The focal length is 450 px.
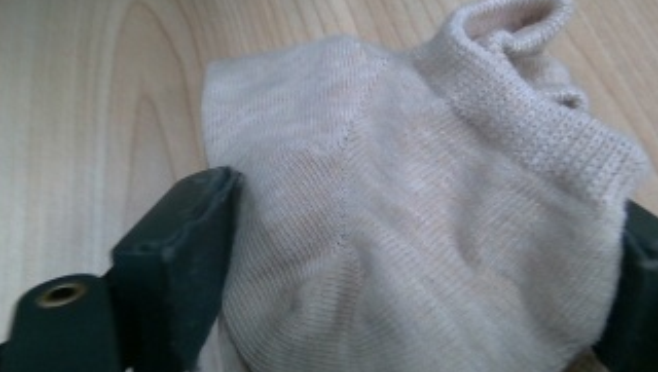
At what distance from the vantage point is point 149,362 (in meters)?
0.07

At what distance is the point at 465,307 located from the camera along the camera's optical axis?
2.52 inches

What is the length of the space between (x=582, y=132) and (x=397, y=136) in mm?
28

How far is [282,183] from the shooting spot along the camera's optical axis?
0.08 metres

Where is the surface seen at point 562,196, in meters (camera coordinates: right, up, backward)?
(0.033, -0.001, -0.061)

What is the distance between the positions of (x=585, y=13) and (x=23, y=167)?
0.17 metres

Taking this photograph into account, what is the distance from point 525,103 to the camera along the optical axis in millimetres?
64

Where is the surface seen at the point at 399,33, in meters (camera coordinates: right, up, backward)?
(0.021, 0.045, -0.131)

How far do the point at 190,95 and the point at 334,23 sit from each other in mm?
48

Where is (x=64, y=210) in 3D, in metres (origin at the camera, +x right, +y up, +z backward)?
(-0.069, -0.006, -0.120)

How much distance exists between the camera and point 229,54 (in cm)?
13.3

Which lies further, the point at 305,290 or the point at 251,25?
the point at 251,25

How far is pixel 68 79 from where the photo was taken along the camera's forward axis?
13.7cm

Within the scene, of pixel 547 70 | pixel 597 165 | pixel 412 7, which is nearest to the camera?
pixel 597 165

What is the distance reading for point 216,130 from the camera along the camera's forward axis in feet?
0.32

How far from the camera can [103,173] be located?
123 millimetres

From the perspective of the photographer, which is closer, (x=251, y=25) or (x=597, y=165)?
(x=597, y=165)

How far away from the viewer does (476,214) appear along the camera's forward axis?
66 millimetres

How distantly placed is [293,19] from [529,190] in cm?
9.8

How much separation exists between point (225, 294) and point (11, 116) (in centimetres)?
10.2

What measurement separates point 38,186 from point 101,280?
0.08 m

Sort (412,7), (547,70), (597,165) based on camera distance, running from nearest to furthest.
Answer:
(597,165)
(547,70)
(412,7)

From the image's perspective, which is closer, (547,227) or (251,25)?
(547,227)
